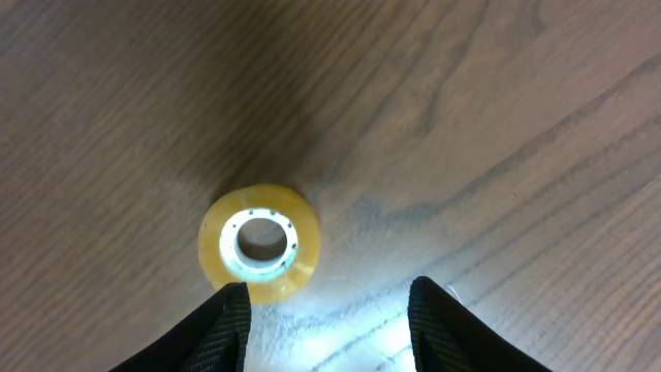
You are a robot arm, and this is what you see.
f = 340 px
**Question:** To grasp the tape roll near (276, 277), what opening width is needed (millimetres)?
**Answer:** 58mm

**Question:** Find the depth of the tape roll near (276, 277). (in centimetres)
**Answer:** 15.8cm

